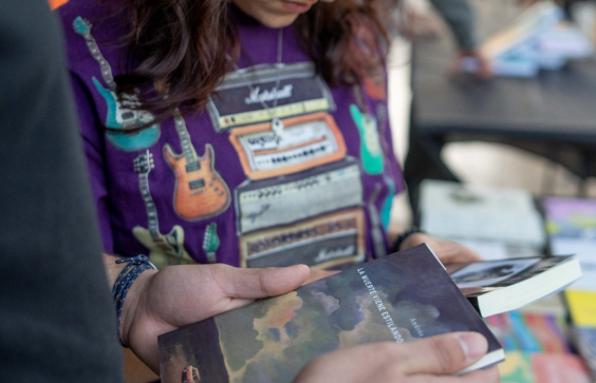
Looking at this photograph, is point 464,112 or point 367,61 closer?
point 367,61

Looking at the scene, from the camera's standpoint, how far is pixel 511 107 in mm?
2138

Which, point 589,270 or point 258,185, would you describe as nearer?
point 258,185

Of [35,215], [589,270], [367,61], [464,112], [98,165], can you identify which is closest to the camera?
[35,215]

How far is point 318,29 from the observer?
112 centimetres

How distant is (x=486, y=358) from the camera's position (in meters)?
0.62

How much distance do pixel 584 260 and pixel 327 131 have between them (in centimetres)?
81

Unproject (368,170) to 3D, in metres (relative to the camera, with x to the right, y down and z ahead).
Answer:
(0.11, -0.03, 1.09)

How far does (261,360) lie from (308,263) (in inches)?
14.8

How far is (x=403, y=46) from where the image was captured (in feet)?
19.9

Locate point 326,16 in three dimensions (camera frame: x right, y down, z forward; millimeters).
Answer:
(46, -289, 1138)

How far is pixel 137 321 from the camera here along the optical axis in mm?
841

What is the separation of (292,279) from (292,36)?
485mm

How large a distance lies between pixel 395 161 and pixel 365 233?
0.53ft

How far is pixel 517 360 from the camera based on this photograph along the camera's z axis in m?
1.22

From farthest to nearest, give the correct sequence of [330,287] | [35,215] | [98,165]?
[98,165]
[330,287]
[35,215]

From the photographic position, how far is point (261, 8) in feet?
3.35

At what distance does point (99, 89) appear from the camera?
3.08 ft

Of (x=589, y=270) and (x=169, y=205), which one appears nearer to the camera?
(x=169, y=205)

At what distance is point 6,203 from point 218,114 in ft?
1.95

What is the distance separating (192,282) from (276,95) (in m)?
0.36

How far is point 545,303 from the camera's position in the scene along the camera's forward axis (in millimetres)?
1406

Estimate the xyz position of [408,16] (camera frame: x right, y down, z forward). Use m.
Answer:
(0.25, -0.40, 1.58)
